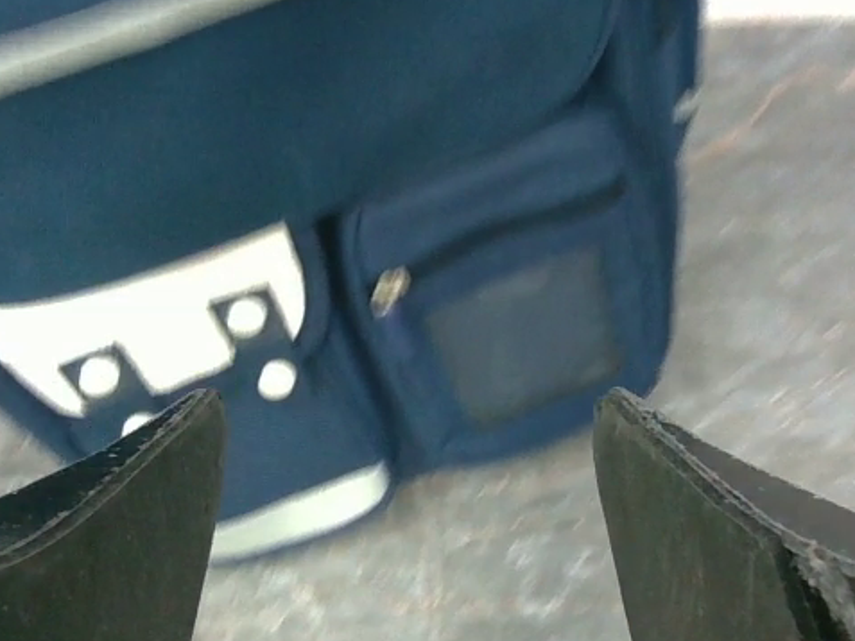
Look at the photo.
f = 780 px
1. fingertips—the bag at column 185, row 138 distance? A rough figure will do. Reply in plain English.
120 millimetres from the fingertips.
